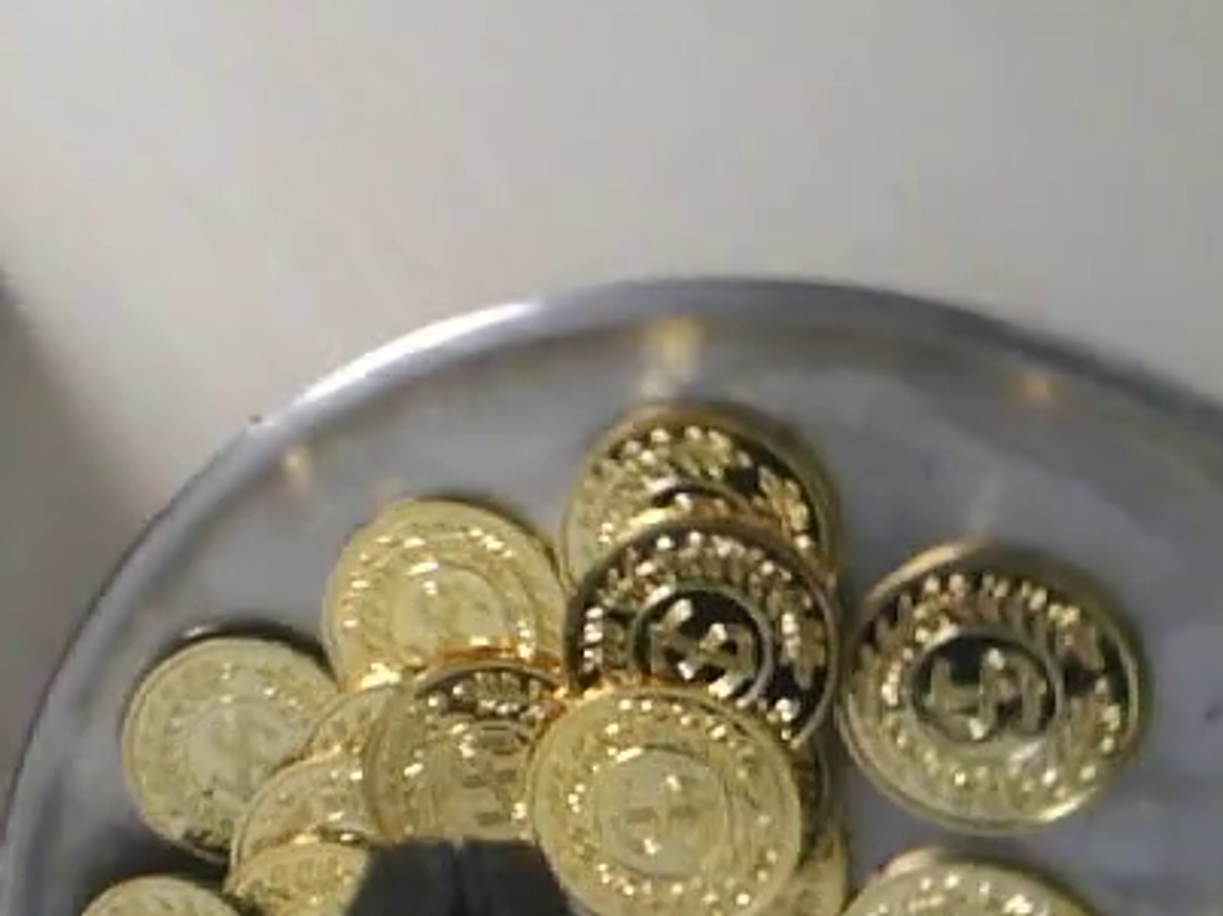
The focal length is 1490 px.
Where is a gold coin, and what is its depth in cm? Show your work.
Pixel: (993, 698)
Edges: (974, 830), (1018, 551)
Span in pixels = sqrt((1018 - 974)**2 + (830 - 551)**2) = 282 px
Actual span ~ 3.4 cm
Distance from the camera = focal length * actual span / span in pixels = 1490 * 3.4 / 282 = 18.0 cm
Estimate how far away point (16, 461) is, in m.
0.222
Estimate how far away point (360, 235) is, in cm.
20.1
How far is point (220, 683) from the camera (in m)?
0.205
